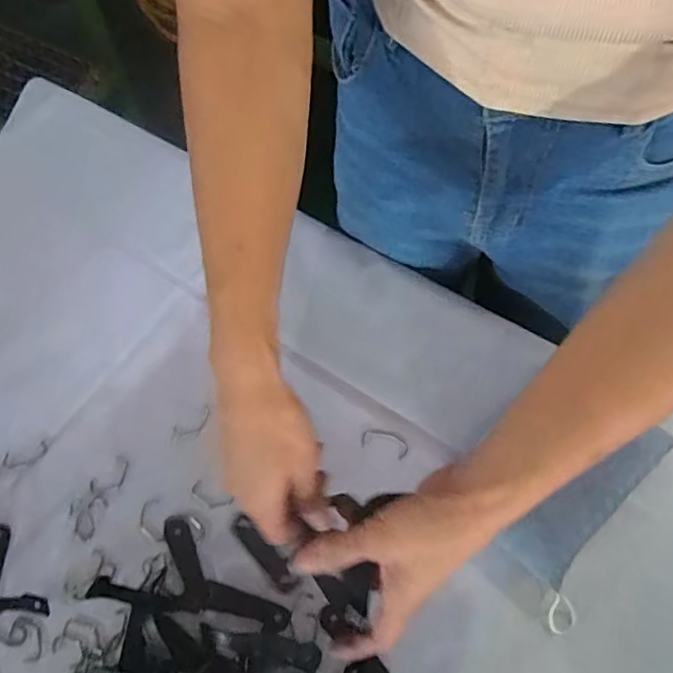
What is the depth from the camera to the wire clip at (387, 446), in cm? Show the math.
Edges: (360, 440), (408, 449)
True span parallel to the image plane ≈ 4.3 cm
Span in pixels = √((408 - 360)² + (449 - 440)²) = 49 px
Focal length ≈ 560 px
Distance from the camera = focal length · true span / span in pixels = 560 · 4.3 / 49 = 49.1 cm
